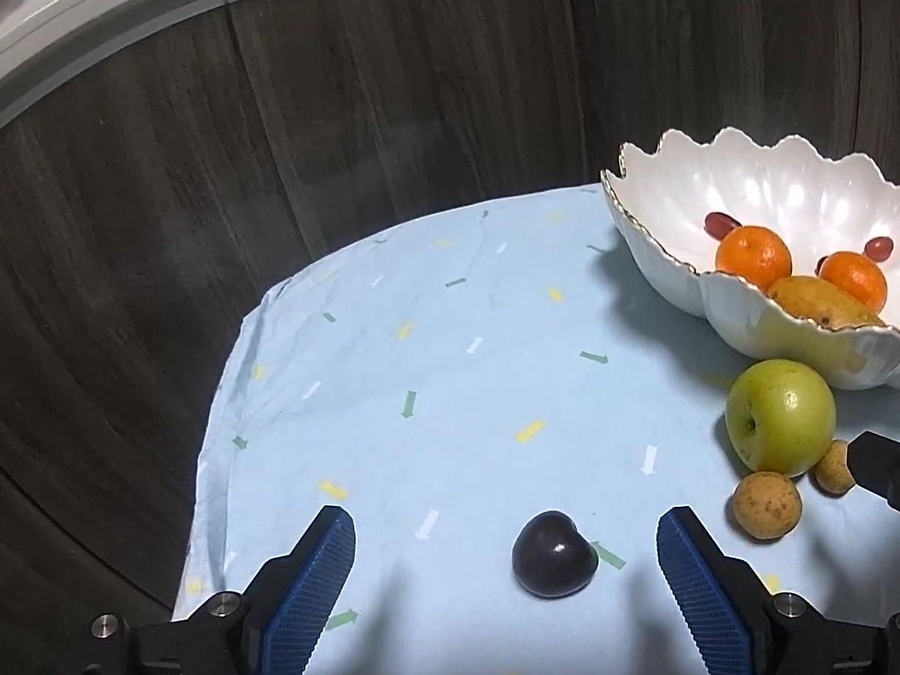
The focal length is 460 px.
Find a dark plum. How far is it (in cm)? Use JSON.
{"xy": [554, 562], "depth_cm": 14.1}
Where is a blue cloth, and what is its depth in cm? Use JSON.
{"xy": [434, 328], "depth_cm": 27.5}
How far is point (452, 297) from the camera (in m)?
0.297
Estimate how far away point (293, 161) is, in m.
0.360
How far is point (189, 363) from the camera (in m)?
0.369
